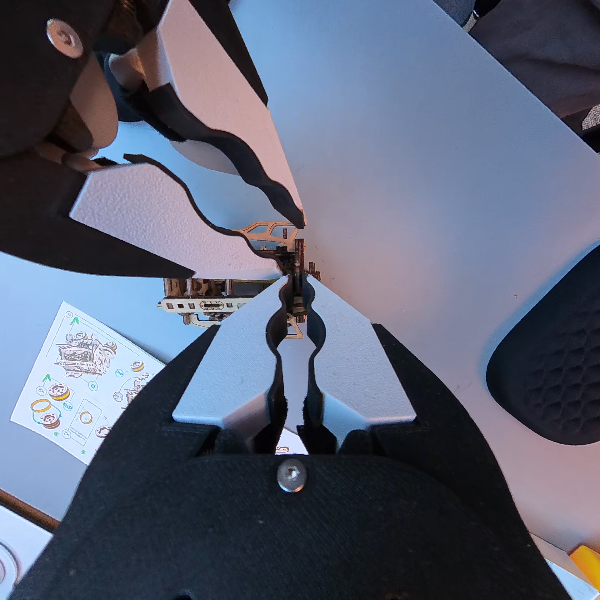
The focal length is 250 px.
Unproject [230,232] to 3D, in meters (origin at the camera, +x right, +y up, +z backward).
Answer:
(-0.029, 0.028, -0.106)

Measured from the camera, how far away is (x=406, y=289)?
0.216 metres

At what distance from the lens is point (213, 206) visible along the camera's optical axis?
206 mm

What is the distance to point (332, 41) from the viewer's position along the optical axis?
0.181m

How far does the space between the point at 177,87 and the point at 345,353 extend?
0.097 m

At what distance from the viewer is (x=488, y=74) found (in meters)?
0.183

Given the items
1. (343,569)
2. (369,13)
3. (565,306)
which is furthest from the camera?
(565,306)

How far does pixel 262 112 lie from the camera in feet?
0.330

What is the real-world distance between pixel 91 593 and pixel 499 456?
1.067 feet

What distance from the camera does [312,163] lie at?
198 millimetres

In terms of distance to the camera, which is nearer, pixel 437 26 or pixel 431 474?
pixel 431 474

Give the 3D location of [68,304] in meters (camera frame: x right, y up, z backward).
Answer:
(-0.207, -0.004, -0.224)

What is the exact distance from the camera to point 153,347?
0.231 m

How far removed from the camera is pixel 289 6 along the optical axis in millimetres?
177

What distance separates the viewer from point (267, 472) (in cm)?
5.1

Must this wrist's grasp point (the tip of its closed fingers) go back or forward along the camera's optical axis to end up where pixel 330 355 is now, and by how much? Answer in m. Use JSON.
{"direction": "back", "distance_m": 0.071}

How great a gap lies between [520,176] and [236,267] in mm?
232

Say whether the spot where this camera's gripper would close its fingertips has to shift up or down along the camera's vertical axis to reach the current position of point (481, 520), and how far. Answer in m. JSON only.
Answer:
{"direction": "down", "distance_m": 0.055}

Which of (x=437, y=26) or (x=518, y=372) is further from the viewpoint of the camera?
(x=518, y=372)

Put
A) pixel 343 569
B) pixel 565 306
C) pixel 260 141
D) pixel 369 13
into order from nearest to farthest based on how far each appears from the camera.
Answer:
pixel 343 569
pixel 260 141
pixel 369 13
pixel 565 306

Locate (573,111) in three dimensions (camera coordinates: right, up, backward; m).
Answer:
(0.271, 0.187, -0.250)

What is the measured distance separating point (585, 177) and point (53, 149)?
0.318 m

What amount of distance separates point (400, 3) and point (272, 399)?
269 mm

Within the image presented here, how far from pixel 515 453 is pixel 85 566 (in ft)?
1.100

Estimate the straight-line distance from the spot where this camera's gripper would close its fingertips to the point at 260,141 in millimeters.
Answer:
73

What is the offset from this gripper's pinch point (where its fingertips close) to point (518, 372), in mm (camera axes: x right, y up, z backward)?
(181, -75, -55)

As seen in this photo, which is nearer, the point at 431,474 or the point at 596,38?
the point at 431,474
